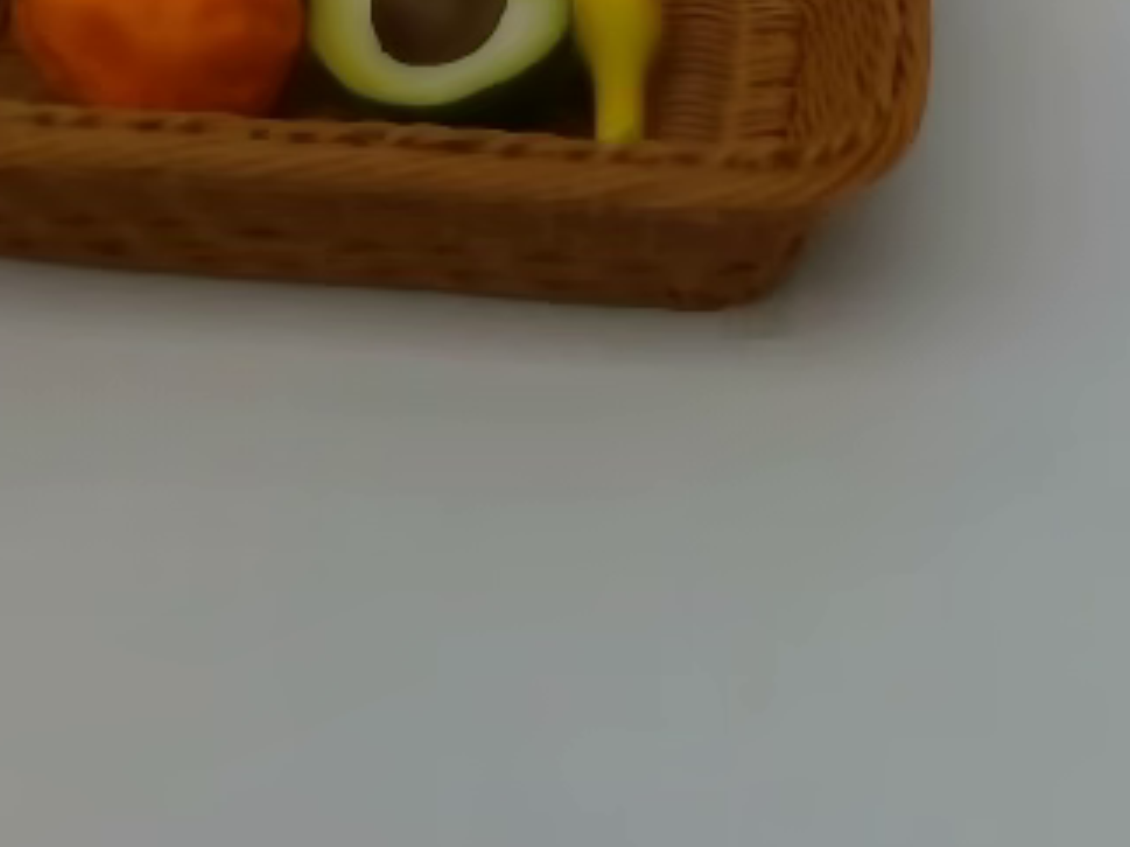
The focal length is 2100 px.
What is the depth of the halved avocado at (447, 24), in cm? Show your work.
Real size ≈ 7.2 cm
Edges: (309, 24), (568, 24)
Size in the image = 568 - 309 = 259 px
Depth = focal length * real size / size in the image = 2100 * 7.2 / 259 = 58.4 cm
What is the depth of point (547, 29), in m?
0.562
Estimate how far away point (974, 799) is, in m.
0.455
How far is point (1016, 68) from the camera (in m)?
0.640
